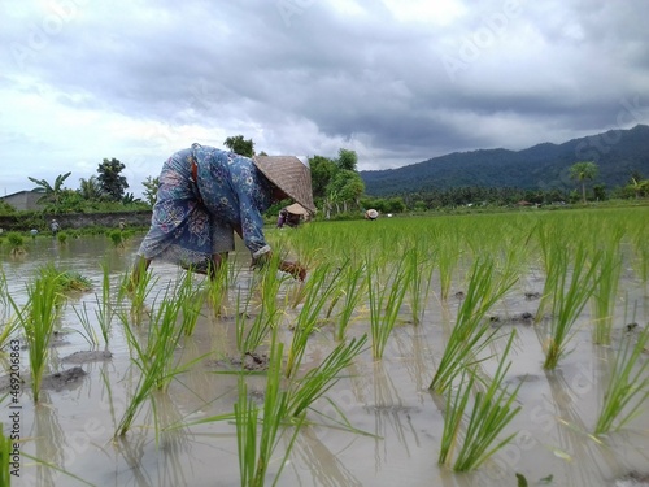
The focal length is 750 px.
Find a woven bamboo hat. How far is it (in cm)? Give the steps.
Location: (288, 177)
Endpoints: (253, 156), (314, 205)
Apparent span = √((314 - 253)² + (205 - 156)²) = 78 px
Actual span ≈ 40.0 cm
Distance = focal length · actual span / apparent span = 750 · 40.0 / 78 = 384.6 cm
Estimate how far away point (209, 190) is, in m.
3.872
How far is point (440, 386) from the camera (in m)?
2.203
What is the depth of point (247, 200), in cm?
367.1
